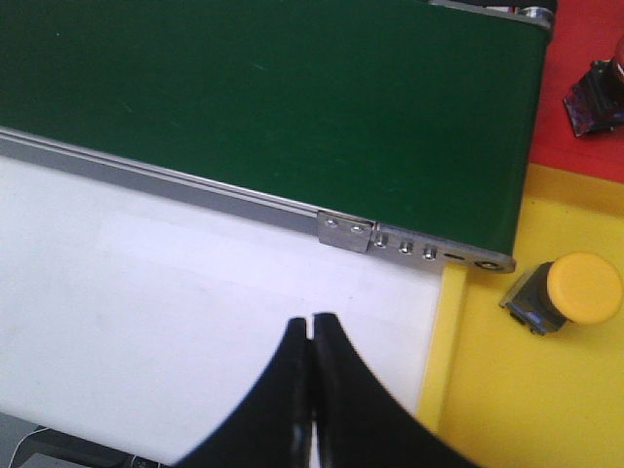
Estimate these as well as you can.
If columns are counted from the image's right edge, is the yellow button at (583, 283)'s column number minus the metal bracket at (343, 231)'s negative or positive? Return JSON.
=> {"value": "negative"}
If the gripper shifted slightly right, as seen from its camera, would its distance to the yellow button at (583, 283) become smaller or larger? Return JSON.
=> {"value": "smaller"}
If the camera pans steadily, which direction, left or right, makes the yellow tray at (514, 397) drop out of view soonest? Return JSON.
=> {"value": "left"}
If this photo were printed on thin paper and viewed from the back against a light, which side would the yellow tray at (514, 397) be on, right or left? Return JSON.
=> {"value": "left"}
